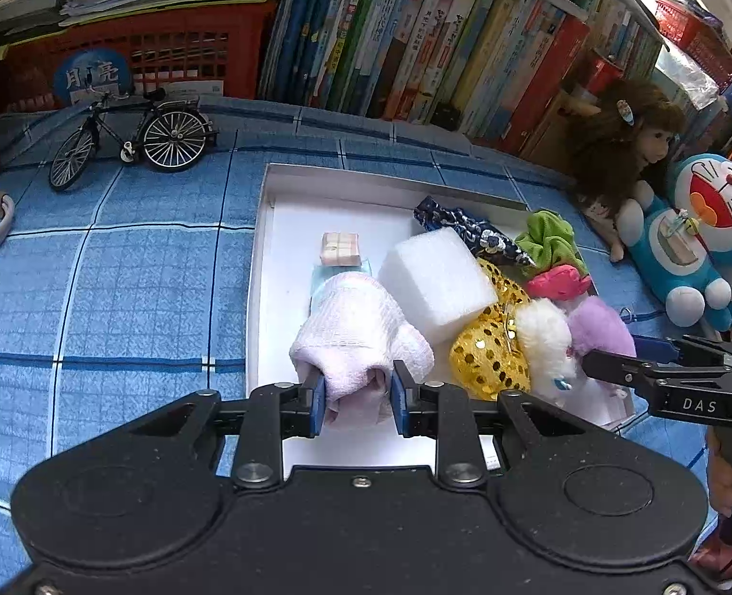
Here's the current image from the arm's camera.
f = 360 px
[request] How far off is the red crate @ 171,53 from whoever took this picture in millimeters? Leave out the unit.
[reply] 245
[request] Tell me how far into the scene the small wrapped cube @ 339,250 sits, measured from the camera. Give it in millimeters. Leave out the unit.
[reply] 230
[request] Which of the rolled pale pink towel @ 358,325 or the white foam block @ 435,283 is the shorter distance from the camera?
[reply] rolled pale pink towel
[request] closer to camera: the white shallow box @ 268,231 or the spot at pixel 303,102?
[reply] white shallow box @ 268,231
[request] Say the depth of the spot at pixel 350,306. Give it in millimeters. Leave out the unit.
[reply] 158
